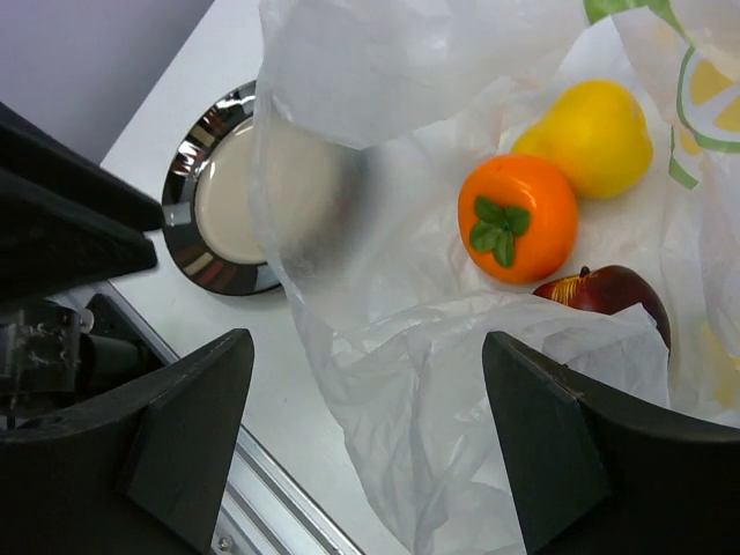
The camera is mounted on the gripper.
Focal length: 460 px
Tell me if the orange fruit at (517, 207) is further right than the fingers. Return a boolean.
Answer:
true
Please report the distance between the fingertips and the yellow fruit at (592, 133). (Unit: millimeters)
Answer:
202 millimeters
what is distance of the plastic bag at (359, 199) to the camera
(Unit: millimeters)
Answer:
382 millimeters
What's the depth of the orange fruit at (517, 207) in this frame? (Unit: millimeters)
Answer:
265 millimeters
